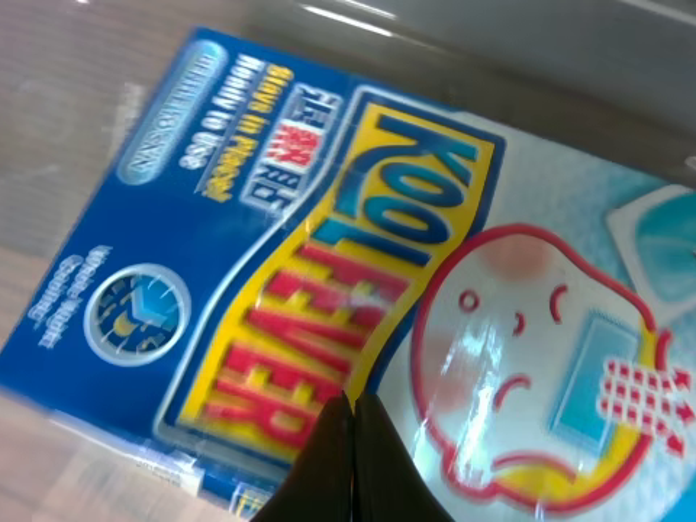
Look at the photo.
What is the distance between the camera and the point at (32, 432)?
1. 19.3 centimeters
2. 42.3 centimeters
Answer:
1. 19.3 centimeters
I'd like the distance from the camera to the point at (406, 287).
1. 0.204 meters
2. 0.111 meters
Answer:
2. 0.111 meters
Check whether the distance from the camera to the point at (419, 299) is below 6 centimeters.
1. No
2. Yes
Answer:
1. No
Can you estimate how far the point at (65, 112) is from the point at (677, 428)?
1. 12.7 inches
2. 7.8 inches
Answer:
2. 7.8 inches
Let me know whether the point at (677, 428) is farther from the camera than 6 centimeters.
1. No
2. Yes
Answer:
2. Yes
